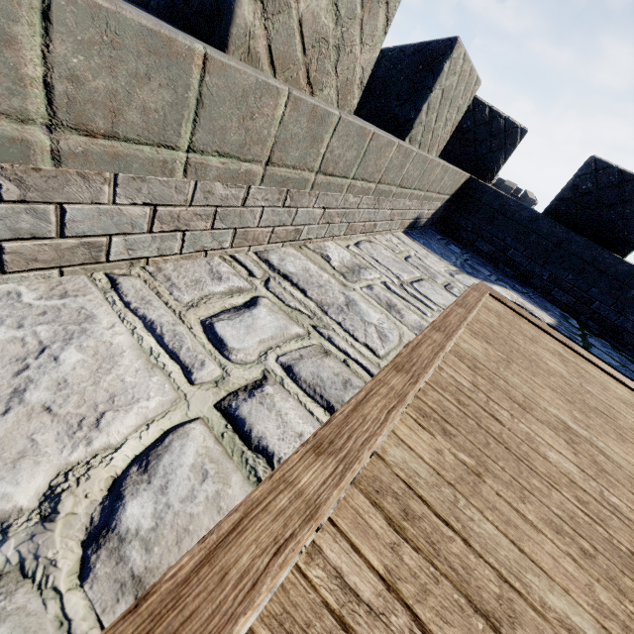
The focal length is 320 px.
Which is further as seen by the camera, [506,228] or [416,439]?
[506,228]

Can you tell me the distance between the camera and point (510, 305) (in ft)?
13.0

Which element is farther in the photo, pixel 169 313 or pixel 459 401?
pixel 459 401

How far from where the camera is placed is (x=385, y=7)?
2.15m

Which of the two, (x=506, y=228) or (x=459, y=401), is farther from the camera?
(x=506, y=228)

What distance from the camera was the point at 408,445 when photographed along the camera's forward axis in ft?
5.02

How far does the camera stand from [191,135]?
4.71 ft

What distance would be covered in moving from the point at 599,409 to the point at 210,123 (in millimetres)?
3639

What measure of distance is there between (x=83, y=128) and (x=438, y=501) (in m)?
1.99

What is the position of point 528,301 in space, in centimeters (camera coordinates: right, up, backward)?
(310, 23, -465)

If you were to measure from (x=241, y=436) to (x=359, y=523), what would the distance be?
20.6 inches

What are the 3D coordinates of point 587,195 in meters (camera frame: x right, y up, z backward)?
(4.20, 1.88, -4.91)

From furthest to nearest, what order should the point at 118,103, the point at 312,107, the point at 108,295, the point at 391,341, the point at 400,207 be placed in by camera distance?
the point at 400,207 > the point at 391,341 > the point at 312,107 > the point at 108,295 > the point at 118,103

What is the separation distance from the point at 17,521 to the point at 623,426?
387 cm

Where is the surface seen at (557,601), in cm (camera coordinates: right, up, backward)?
(92, -109, -121)

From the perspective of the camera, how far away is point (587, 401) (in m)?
2.78

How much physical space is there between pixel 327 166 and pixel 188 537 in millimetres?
2287

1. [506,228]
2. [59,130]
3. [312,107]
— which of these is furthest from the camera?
[506,228]

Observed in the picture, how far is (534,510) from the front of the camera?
1524mm

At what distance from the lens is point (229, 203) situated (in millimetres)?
1869

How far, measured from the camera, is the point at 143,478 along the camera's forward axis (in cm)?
96

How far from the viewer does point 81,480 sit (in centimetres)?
89

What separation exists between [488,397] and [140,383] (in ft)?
6.82
